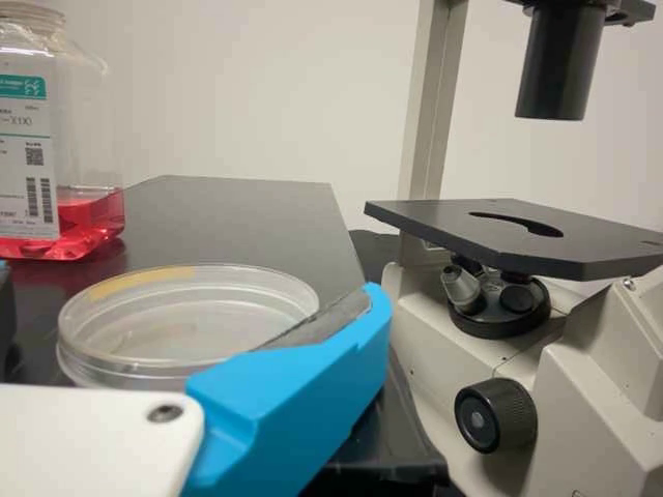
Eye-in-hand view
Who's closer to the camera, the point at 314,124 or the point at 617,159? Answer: the point at 617,159
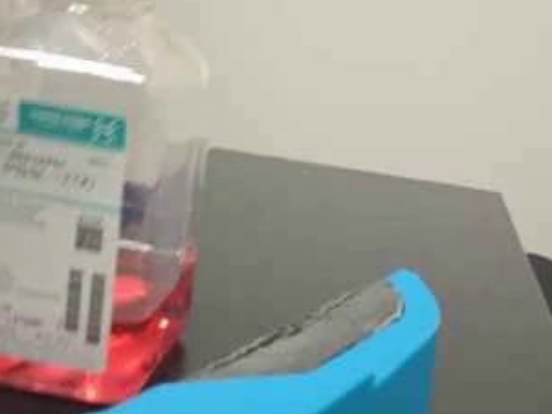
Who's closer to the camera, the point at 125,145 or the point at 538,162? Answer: the point at 125,145
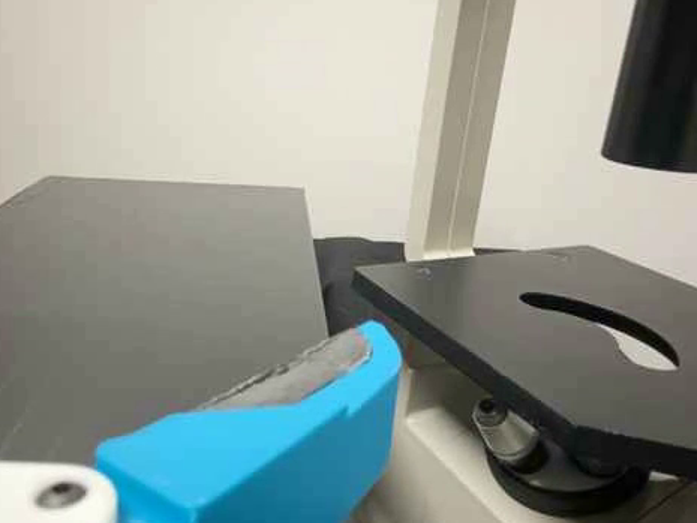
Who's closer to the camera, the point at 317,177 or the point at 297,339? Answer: the point at 297,339
